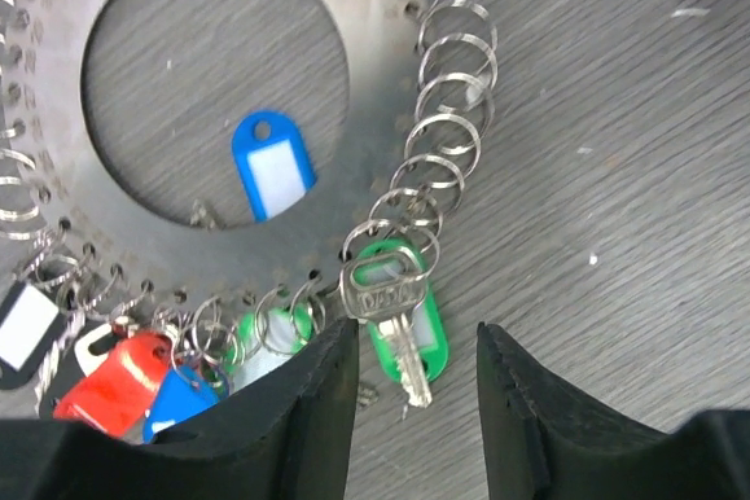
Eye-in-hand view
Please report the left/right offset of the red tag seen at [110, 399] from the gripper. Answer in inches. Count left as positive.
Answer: 4.0
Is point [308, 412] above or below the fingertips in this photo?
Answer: below
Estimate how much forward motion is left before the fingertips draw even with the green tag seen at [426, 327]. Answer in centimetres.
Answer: 1.7
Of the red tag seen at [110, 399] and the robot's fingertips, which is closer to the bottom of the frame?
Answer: the red tag seen at [110, 399]
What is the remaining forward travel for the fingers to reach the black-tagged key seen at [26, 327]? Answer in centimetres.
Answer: 2.3
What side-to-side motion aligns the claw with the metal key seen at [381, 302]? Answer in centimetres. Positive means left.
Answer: 1.1
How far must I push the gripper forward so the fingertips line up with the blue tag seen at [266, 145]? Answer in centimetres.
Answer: 5.7
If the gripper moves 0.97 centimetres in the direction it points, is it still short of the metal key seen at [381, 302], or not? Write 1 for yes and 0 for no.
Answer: 1
